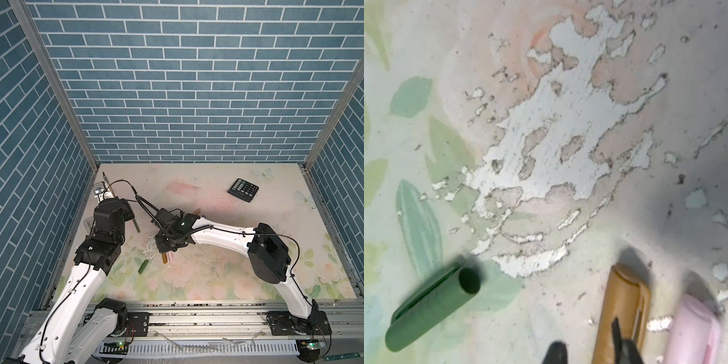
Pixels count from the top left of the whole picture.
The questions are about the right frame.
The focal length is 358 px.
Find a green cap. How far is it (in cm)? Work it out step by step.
Pixel: (434, 311)
Opposite edges: (418, 286), (443, 320)
Size in pixels = √((443 − 418)² + (320 − 286)²) = 42 px
Real size ≈ 2.0 cm
Distance from the camera = focal length × real size ÷ size in pixels = 358 × 2.0 ÷ 42 = 17.0 cm
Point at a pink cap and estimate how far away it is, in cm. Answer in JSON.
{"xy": [689, 356], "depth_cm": 12.5}
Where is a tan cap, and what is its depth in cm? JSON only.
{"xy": [630, 289], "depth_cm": 13.0}
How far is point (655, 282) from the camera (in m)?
0.138
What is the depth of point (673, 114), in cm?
12.9
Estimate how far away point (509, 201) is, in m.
0.154
